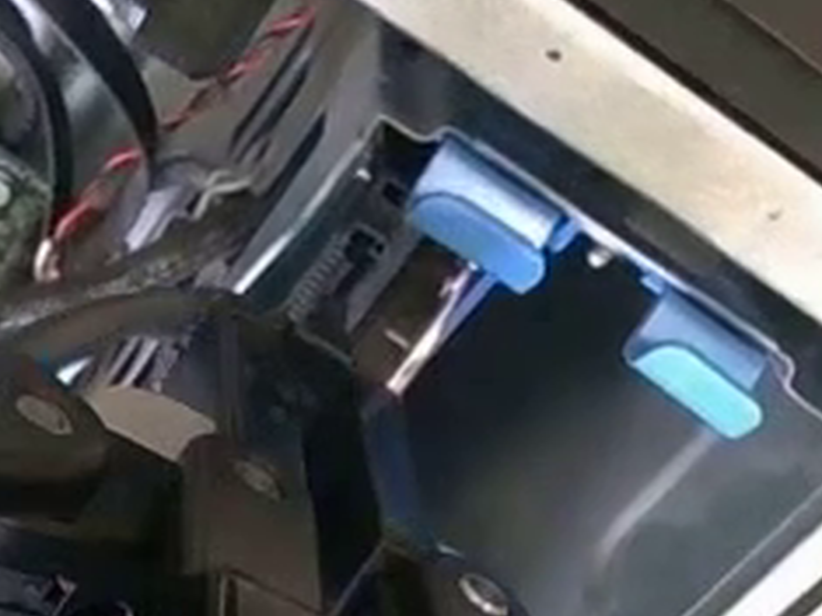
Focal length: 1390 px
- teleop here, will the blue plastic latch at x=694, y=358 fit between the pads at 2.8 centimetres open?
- Yep.
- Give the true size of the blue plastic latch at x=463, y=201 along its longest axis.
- 1.6 centimetres or so.
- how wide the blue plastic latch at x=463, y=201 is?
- Maybe 1.0 centimetres.
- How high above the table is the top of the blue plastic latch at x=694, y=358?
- It reaches 15.3 centimetres.
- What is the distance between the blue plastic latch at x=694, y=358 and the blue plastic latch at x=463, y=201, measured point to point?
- Roughly 3.1 centimetres in a straight line.
